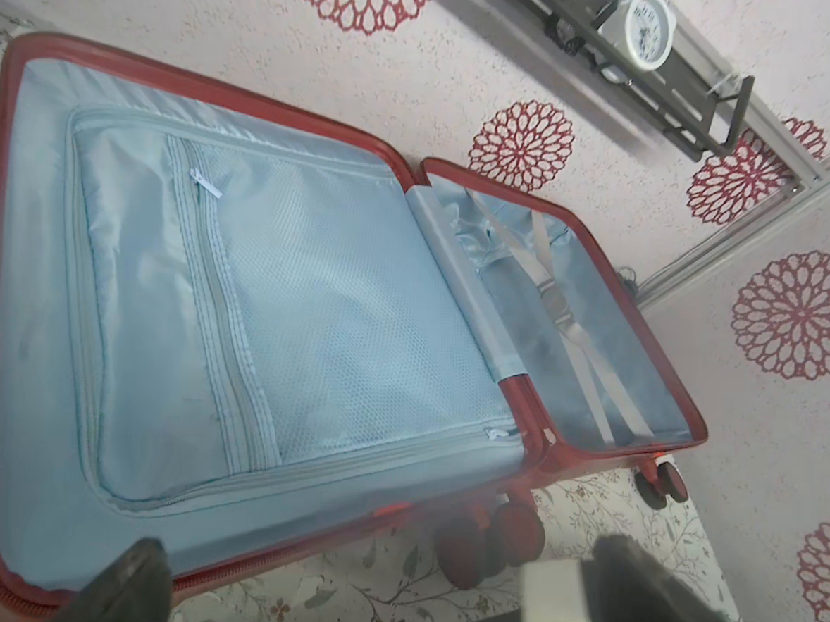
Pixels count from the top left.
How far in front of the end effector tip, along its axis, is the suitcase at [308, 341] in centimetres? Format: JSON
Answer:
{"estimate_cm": 24.9}
